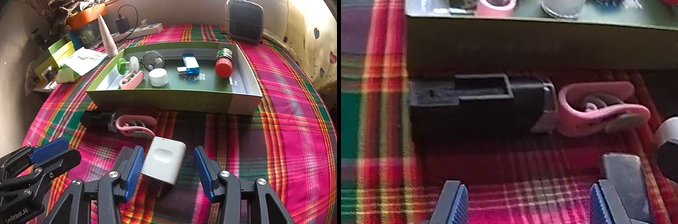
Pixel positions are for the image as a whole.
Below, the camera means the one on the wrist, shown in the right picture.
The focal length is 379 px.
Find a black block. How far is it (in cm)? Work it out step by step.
Pixel: (478, 103)
Edge pixels: (410, 108), (556, 104)
Apparent size = √((556 − 410)² + (108 − 104)²) = 146 px
Physical size ≈ 6.5 cm
Depth = focal length × physical size / apparent size = 379 × 6.5 / 146 = 16.9 cm
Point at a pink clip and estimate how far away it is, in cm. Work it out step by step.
Pixel: (601, 109)
Edge pixels: (597, 81), (604, 132)
Apparent size = √((604 − 597)² + (132 − 81)²) = 51 px
Physical size ≈ 2.6 cm
Depth = focal length × physical size / apparent size = 379 × 2.6 / 51 = 19.3 cm
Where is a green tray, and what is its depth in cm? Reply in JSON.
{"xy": [577, 48], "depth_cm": 20.1}
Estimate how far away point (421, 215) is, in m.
0.143
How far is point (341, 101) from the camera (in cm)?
16.9
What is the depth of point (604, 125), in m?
0.184
